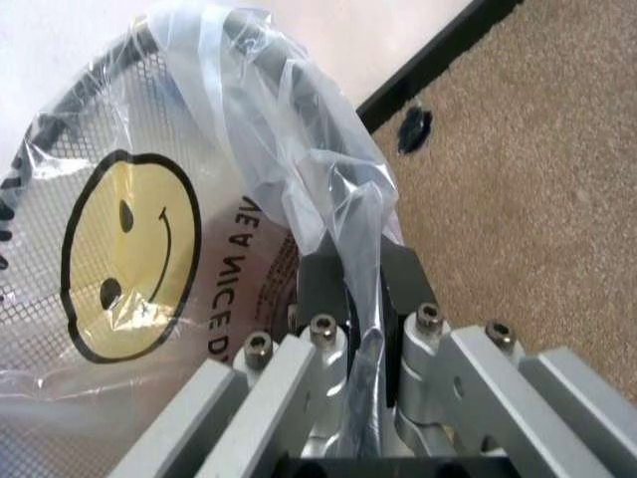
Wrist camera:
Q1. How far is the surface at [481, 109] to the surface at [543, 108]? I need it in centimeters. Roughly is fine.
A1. Around 7 cm.

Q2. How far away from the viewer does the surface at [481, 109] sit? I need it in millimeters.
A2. Around 423 mm.

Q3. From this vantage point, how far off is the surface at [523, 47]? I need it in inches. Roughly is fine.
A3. Around 16 in.

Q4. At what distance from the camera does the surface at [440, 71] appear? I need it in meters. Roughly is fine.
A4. Around 0.46 m.

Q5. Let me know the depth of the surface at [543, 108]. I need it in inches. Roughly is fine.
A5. Around 15 in.

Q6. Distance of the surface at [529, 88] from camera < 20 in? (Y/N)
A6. Y.

